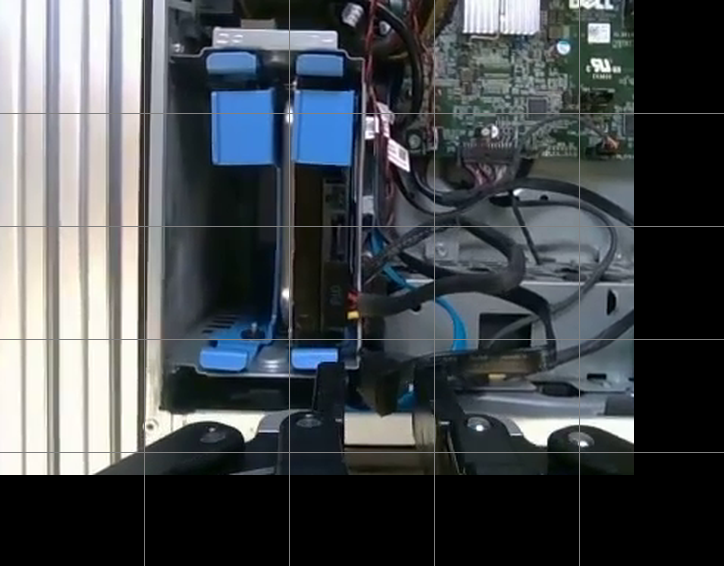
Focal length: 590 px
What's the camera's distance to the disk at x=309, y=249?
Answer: approximately 21.7 cm
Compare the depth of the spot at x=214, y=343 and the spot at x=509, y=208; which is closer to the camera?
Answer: the spot at x=214, y=343
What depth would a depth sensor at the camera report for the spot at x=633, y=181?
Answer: approximately 35.4 cm
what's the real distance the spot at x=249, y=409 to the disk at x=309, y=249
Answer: approximately 6.0 cm
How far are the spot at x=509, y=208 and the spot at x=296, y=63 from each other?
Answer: approximately 19.5 cm
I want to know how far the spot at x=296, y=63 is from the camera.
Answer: approximately 20.7 cm
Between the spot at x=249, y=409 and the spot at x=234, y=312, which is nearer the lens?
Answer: the spot at x=249, y=409
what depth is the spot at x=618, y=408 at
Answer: approximately 23.4 cm
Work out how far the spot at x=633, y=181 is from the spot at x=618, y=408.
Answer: approximately 17.6 cm
